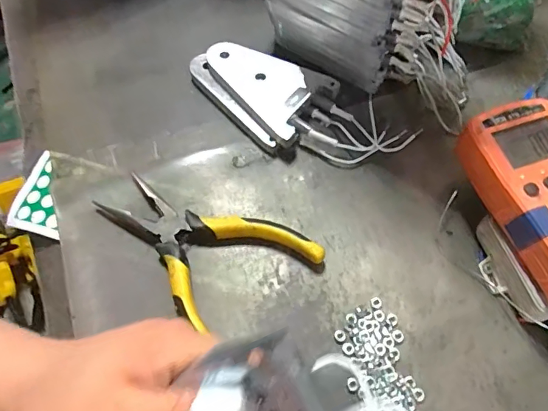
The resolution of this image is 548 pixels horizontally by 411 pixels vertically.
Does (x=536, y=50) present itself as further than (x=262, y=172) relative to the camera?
Yes

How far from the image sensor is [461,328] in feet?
0.950

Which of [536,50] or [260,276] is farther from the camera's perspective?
[536,50]

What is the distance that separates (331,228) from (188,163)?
0.371ft

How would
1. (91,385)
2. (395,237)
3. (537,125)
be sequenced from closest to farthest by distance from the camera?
(91,385) < (537,125) < (395,237)

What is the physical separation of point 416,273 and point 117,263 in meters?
0.201

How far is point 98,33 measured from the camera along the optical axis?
16.09 inches

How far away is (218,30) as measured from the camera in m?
0.426

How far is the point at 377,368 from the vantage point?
0.912ft

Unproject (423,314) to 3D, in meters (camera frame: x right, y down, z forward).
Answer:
(0.098, 0.071, 0.296)

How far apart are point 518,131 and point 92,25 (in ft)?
1.165

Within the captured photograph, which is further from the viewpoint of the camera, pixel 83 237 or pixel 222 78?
pixel 222 78

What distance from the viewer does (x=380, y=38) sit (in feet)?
1.072

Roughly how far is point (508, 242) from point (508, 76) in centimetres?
18.5

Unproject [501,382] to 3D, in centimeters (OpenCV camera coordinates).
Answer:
(14.0, 10.9, 27.3)

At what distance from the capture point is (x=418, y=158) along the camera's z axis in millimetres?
349

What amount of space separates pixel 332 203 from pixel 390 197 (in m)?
0.044

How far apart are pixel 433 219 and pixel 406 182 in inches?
1.41

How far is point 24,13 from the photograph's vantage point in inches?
17.24

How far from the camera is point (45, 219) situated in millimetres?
340

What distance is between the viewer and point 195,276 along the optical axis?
31.2 centimetres

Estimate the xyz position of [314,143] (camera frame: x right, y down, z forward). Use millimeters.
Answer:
(31, -48, 352)

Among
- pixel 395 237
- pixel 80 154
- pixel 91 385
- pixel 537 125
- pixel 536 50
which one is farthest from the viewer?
pixel 536 50
